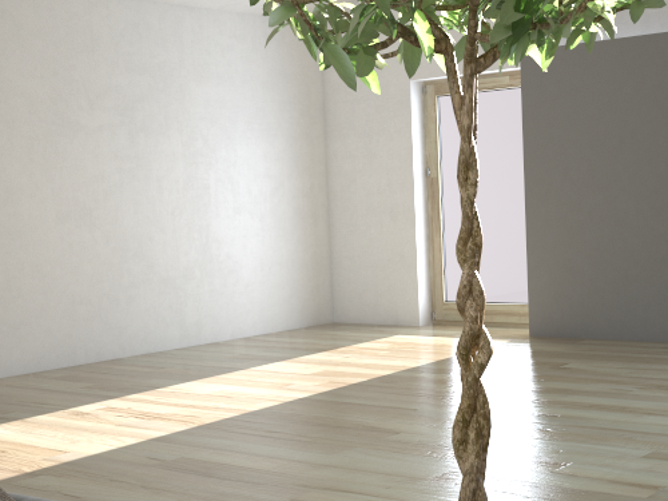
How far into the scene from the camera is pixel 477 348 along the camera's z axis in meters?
1.82

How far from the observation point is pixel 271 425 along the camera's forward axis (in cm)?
607

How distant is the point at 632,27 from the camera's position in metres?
9.02

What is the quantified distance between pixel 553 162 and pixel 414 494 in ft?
16.7

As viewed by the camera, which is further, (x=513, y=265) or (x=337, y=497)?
(x=513, y=265)

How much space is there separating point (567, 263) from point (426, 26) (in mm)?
7668

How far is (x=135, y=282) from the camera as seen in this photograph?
9.21 meters

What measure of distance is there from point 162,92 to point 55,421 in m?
3.71

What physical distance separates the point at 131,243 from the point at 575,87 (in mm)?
3598

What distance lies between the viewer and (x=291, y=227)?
1062 cm

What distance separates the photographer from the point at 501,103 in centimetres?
1003

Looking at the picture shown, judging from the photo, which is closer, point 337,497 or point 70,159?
point 337,497

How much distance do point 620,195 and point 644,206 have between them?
0.21m

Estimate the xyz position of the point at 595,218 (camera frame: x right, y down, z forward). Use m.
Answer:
(1.97, -0.24, 8.96)

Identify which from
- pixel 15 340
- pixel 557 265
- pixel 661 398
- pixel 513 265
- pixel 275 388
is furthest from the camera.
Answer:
pixel 513 265

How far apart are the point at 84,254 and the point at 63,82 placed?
1.28 metres

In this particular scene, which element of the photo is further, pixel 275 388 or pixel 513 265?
pixel 513 265

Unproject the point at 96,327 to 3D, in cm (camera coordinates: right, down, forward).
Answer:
(-179, 58, 891)

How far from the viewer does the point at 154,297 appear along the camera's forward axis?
9.35 m

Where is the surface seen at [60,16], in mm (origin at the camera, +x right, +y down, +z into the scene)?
(-1996, -1707, 8673)

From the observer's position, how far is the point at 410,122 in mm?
10379

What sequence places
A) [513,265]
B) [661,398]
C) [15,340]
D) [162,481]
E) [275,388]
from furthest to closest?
[513,265] > [15,340] > [275,388] > [661,398] > [162,481]

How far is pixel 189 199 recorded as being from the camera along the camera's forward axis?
31.7ft
